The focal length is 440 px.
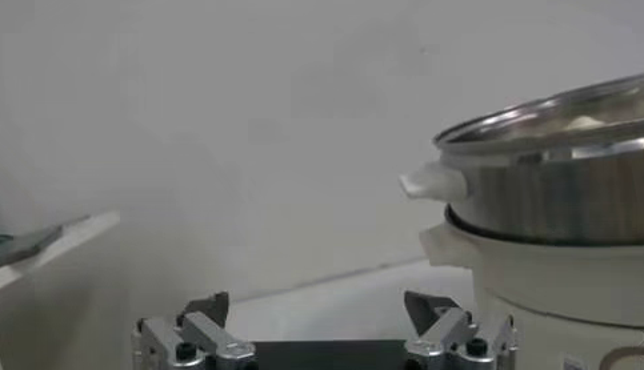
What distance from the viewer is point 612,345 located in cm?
28.4

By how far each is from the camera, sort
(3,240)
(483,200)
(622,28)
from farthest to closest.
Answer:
(622,28) > (3,240) > (483,200)

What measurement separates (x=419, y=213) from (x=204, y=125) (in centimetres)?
37.6

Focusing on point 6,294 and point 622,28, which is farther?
point 6,294

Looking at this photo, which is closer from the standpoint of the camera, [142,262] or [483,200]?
[483,200]

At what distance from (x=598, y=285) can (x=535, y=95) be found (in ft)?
1.541

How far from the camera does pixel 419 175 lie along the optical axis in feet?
1.242

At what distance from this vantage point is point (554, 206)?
282mm

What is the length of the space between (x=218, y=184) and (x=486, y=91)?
0.445 meters

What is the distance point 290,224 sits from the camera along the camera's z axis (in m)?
0.728

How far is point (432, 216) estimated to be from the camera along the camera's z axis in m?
0.718

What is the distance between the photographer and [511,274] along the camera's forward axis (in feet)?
1.062

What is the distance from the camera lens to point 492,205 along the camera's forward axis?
1.055ft

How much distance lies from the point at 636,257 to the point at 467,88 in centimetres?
46.1

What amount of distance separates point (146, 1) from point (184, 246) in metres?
0.402

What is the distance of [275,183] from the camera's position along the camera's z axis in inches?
28.22

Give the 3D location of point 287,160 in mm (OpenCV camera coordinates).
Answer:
(-57, -39, 710)

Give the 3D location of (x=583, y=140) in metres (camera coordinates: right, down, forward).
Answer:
(0.149, -0.025, 0.259)

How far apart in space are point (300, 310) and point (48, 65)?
1.883 ft

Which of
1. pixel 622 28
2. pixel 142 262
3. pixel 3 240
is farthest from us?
pixel 142 262

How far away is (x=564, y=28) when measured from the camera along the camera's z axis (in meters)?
0.662

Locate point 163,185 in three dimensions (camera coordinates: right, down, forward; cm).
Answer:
(-26.9, 0.1, 72.4)

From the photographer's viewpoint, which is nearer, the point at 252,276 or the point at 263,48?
the point at 263,48
